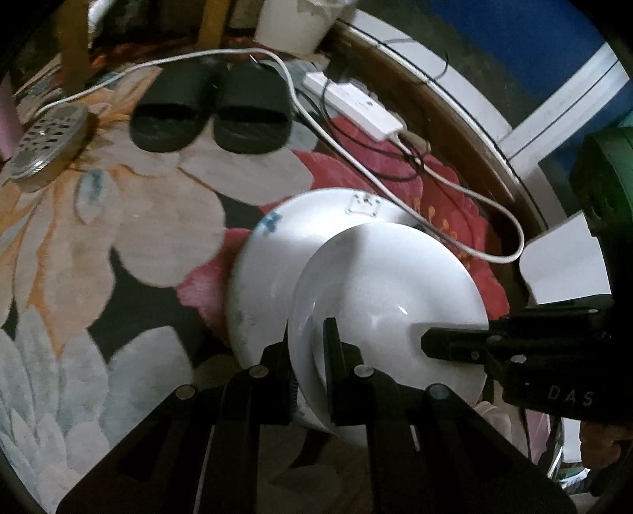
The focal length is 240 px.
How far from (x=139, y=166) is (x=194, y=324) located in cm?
17.6

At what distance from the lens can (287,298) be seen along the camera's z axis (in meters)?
0.170

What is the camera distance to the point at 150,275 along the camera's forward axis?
0.165 m

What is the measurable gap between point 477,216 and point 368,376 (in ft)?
1.518

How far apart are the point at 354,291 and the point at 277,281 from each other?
5.7cm

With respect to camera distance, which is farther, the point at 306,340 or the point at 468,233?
the point at 468,233

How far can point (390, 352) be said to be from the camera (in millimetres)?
136

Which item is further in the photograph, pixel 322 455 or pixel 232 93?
pixel 232 93

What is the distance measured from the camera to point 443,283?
128mm

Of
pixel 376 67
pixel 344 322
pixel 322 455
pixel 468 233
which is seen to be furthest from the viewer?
pixel 376 67

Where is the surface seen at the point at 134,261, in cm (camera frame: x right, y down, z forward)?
(-15.0, -0.2, 16.2)

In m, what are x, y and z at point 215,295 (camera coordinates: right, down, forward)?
(-0.079, 0.025, 0.181)

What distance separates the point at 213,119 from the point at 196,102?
0.030 m

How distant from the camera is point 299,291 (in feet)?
0.310

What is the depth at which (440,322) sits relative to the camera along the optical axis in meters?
0.130

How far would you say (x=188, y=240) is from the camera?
0.617 feet

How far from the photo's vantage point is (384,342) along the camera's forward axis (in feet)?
0.454

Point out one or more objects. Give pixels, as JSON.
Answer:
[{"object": "floral carpet", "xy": [98, 245]}]
